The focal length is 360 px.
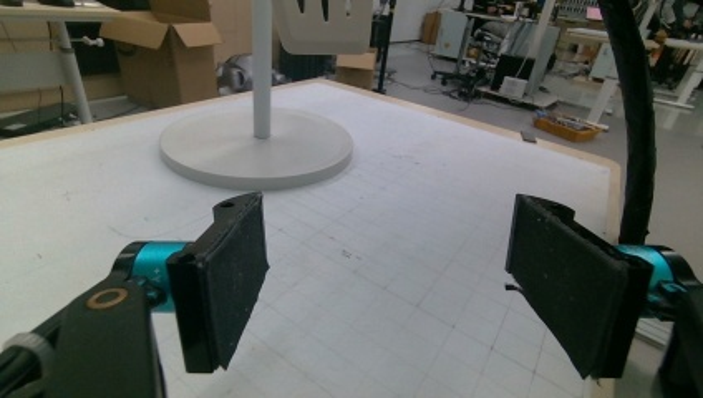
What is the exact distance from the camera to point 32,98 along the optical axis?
1.793 m

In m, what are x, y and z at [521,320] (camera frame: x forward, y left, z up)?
(0.225, -0.108, -0.078)

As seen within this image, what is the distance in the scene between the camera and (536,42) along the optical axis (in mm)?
3238

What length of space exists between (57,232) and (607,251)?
0.313 meters

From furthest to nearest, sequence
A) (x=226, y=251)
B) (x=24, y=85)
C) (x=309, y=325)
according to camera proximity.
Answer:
1. (x=24, y=85)
2. (x=309, y=325)
3. (x=226, y=251)

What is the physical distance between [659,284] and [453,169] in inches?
13.64

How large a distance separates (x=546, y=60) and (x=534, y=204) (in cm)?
380.7

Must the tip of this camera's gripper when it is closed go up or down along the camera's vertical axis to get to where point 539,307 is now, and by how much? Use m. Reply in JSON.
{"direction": "down", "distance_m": 0.021}

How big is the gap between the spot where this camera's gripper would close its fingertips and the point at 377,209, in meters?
0.209

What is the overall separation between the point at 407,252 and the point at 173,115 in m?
0.376

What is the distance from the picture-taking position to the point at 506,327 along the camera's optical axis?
0.718 feet

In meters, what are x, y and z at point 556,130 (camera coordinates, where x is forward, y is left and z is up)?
(2.646, -1.529, 0.498)

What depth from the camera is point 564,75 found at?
12.235 feet

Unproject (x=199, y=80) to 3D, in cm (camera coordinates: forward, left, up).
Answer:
(210.8, 88.5, 69.0)

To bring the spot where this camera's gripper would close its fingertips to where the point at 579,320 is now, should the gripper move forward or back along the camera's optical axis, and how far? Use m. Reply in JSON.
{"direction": "back", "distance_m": 0.039}

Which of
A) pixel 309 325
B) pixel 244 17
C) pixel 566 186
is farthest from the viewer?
pixel 244 17

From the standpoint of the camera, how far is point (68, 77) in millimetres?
1566

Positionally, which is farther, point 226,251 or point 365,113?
point 365,113

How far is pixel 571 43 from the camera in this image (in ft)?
12.522

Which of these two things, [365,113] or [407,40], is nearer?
[365,113]

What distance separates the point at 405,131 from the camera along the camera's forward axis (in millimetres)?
503

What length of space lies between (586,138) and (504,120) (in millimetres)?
578

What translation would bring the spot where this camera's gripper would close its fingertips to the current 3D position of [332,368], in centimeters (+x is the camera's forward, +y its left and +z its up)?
(7.1, 2.0, -8.1)

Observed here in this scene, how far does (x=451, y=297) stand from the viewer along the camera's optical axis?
236 millimetres

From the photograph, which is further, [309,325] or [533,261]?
[309,325]

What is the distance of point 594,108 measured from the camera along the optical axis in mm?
2946

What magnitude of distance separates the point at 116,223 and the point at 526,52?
3.868 meters
